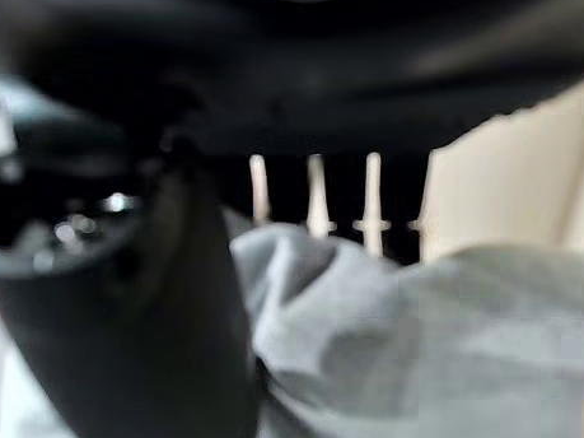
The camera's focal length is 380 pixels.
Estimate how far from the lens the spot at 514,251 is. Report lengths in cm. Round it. 12 centimetres
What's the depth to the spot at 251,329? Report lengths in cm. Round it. 9 centimetres
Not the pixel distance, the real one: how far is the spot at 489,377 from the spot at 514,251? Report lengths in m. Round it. 0.04 metres
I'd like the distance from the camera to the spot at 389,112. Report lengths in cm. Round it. 7 centimetres
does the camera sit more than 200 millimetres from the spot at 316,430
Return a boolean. false
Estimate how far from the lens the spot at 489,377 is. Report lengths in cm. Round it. 11 centimetres
